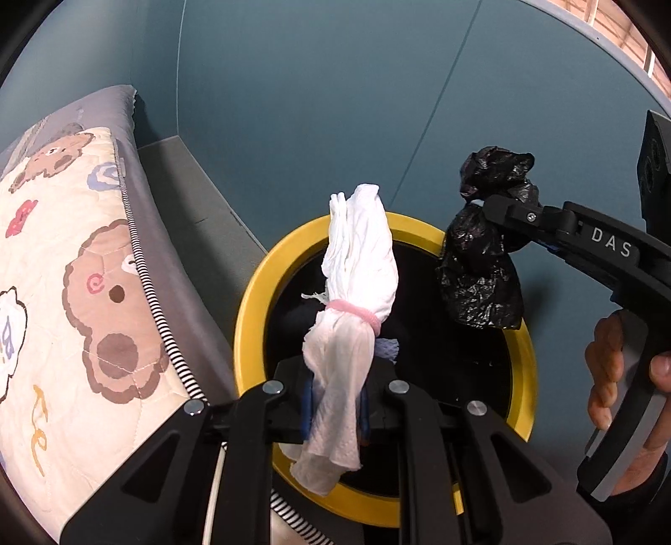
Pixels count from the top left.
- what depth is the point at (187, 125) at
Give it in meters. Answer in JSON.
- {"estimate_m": 1.029}
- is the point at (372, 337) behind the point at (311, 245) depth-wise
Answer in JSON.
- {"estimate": false}
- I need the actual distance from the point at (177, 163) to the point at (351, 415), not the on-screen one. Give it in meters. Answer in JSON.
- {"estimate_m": 1.448}
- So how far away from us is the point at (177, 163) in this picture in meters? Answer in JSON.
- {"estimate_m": 1.077}
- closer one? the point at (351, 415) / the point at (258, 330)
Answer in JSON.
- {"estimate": "point at (351, 415)"}
